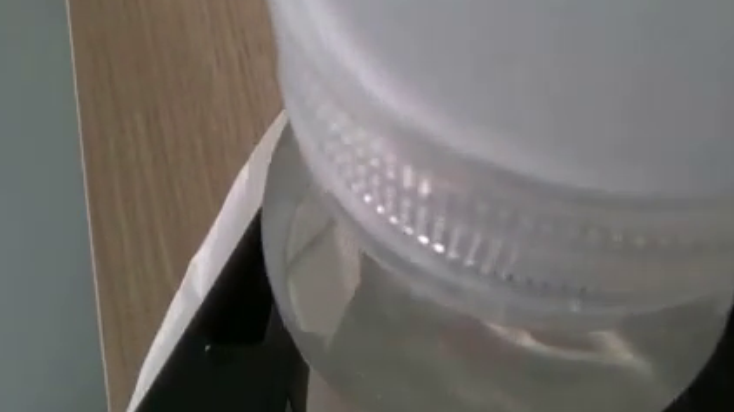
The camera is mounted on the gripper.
1. Which is further off, point (x=108, y=233) or point (x=169, y=14)?
point (x=169, y=14)
2. Looking at this photo, what's the depth of point (x=122, y=39)? Round it. Spell it out.
eleven inches
3. Tell me how far into the scene point (x=155, y=131) sits, measured from the camera. Round it. Spell it out.
ten inches
